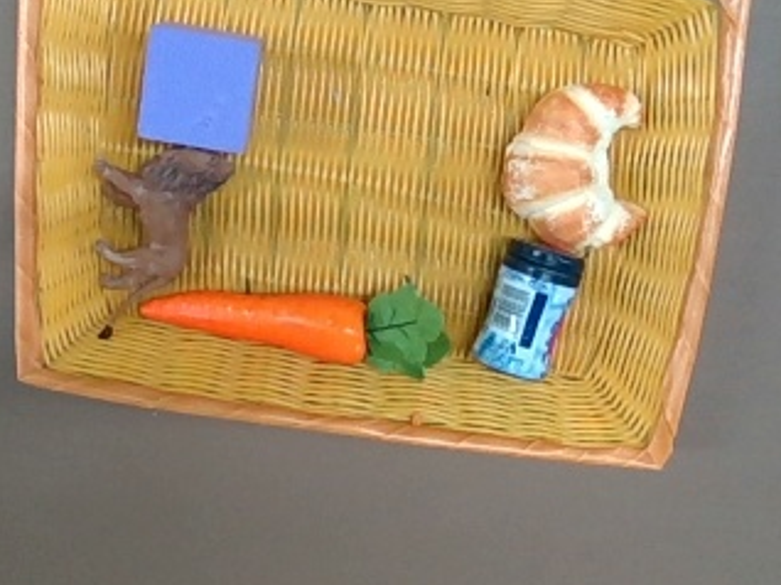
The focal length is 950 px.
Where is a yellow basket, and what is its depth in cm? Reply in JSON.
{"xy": [411, 40], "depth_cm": 56.4}
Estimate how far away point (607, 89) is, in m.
0.549
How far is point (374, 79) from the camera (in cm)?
57.0
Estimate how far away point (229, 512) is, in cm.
63.7
